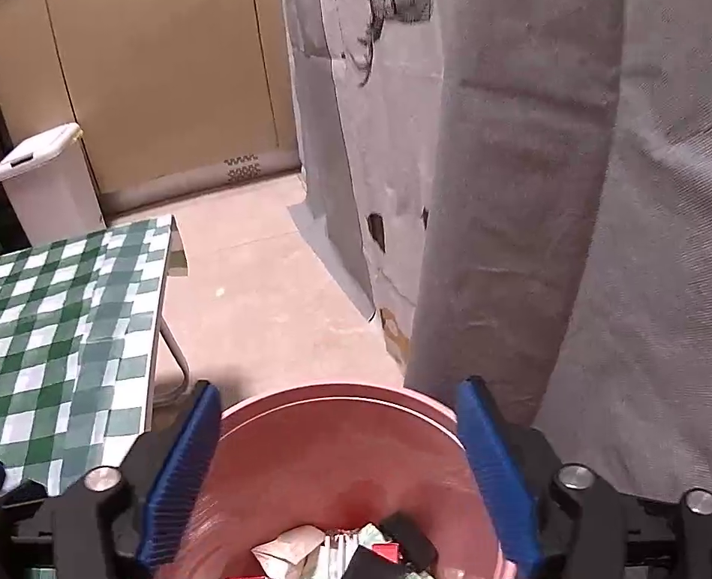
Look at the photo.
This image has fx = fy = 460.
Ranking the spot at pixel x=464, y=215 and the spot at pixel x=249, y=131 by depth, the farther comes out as the spot at pixel x=249, y=131.
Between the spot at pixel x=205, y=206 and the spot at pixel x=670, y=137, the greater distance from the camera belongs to the spot at pixel x=205, y=206.
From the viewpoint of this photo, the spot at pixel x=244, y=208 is one hundred twenty-one centimetres away.
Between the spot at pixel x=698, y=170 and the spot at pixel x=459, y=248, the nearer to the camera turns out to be the spot at pixel x=698, y=170.
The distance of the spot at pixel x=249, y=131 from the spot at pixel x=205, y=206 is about twenty-four centimetres.
